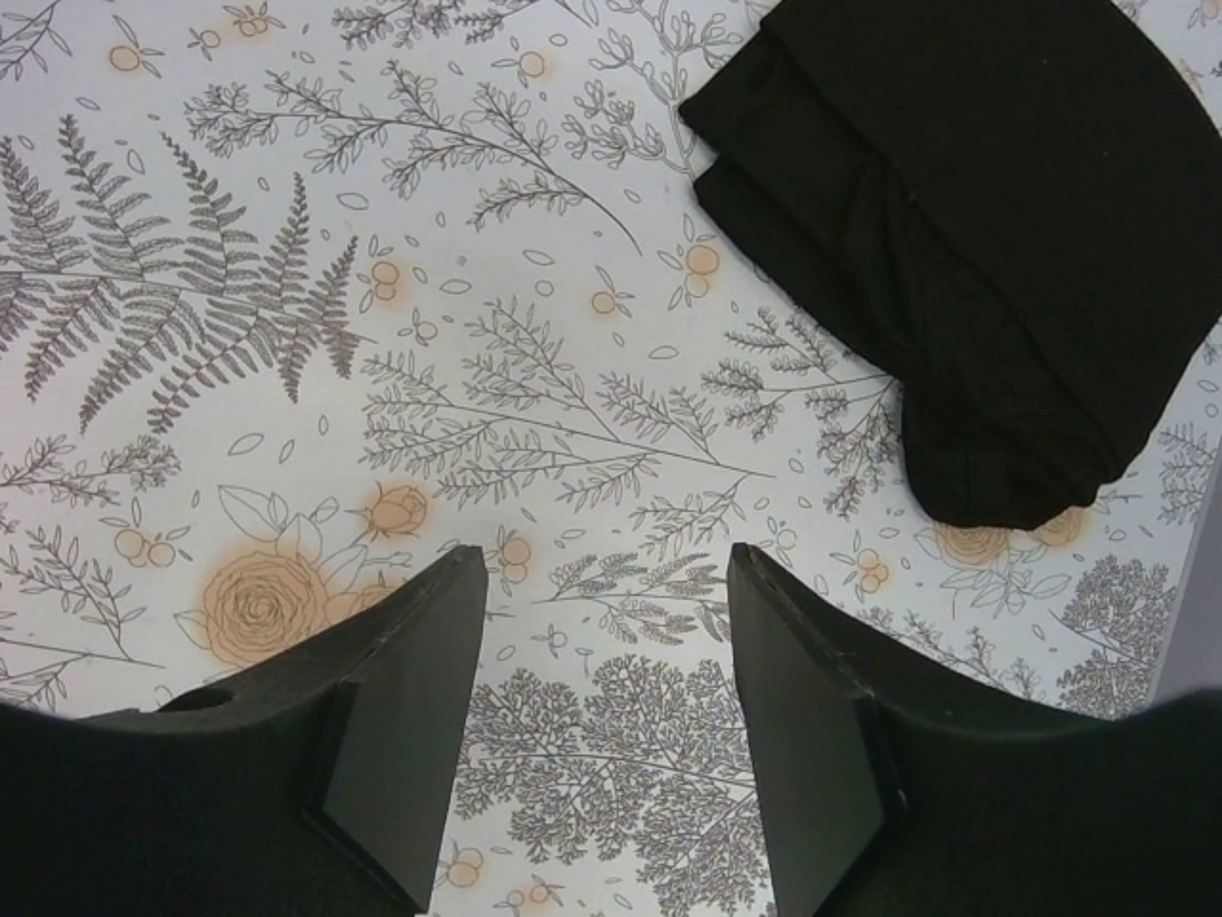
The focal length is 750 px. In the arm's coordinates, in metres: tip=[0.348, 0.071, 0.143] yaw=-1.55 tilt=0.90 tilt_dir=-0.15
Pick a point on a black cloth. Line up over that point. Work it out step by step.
Black cloth: pixel (978, 186)
Spot straight below the gripper: (538, 521)
Error right in the picture ≈ 0.167 m
Error up in the picture ≈ 0.129 m
Picture right, in the arm's axes = (cos(yaw), sin(yaw)) = (cos(-1.55), sin(-1.55)) = (0.021, -1.000)
Picture up, in the arm's axes = (-sin(yaw), cos(yaw)) = (1.000, 0.021)
Move = error right * picture right + error up * picture up = 0.167 * (0.021, -1.000) + 0.129 * (1.000, 0.021) = (0.133, -0.164) m
Target = tip + move = (0.348, 0.071) + (0.133, -0.164) = (0.481, -0.093) m
Distance to move = sqrt(0.133^2 + (-0.164)^2) = 0.211 m
Lined up before the move (within 0.02 m)? 0.211 >= 0.02, so no
